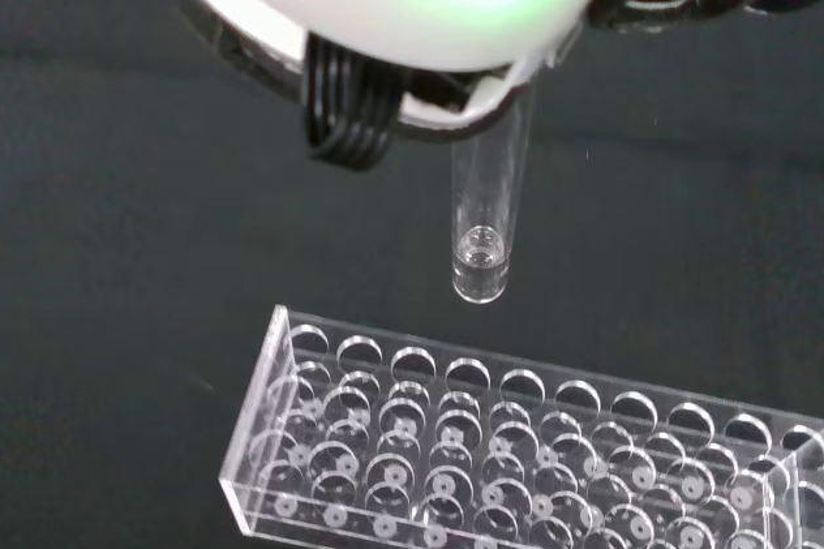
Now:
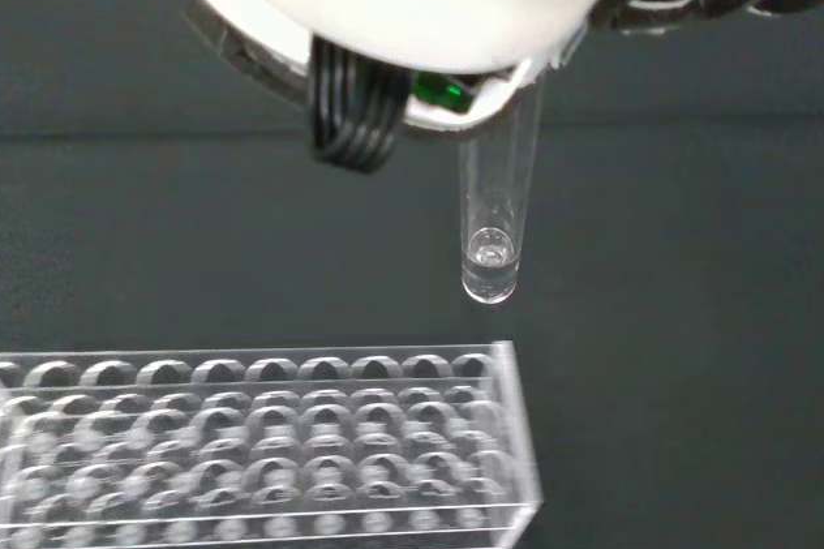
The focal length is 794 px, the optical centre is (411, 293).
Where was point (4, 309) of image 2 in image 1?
[287, 267]
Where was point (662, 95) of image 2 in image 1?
out of view
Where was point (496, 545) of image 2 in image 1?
out of view
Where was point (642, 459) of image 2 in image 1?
out of view
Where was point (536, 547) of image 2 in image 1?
out of view
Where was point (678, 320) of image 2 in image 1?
out of view
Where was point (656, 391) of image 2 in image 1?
out of view
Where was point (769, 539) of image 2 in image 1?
out of view
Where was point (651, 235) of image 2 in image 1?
out of view
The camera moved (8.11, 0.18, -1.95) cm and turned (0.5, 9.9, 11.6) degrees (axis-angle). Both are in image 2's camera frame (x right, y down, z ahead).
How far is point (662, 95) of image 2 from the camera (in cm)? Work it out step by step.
Same point in image 1: out of view, so can't triangulate
Depth by eye ≈ 61.0 cm
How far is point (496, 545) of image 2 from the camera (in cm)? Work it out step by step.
Same point in image 1: out of view, so can't triangulate
Depth by eye ≈ 40.5 cm
